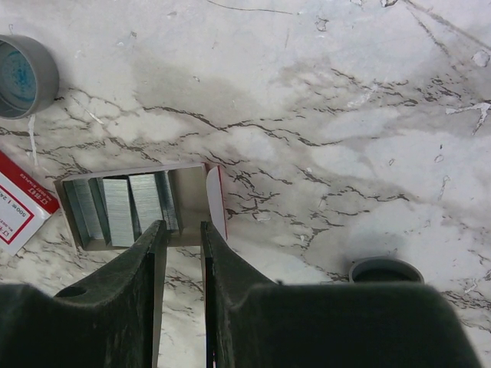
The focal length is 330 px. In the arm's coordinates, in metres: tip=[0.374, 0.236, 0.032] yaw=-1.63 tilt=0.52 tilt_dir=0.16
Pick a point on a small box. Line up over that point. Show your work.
Small box: pixel (196, 178)
Where the gripper would land: (188, 216)
Offset right in the picture: about 0.004 m
Offset up in the picture: about 0.020 m
Picture right, in the arm's axes = (cos(yaw), sin(yaw)) = (cos(-1.63), sin(-1.63)) = (-0.059, -0.998)
Picture up, in the arm's axes = (-sin(yaw), cos(yaw)) = (0.998, -0.059)
Move = offset right * picture right + offset up * picture up = 0.004 * (-0.059, -0.998) + 0.020 * (0.998, -0.059) = (0.020, -0.005) m
Goal = tip + move = (0.374, 0.236) + (0.020, -0.005) = (0.394, 0.231) m
Distance to move = sqrt(0.020^2 + (-0.005)^2) = 0.021 m
Lined up already (within 0.02 m)? 0.021 >= 0.02, so no
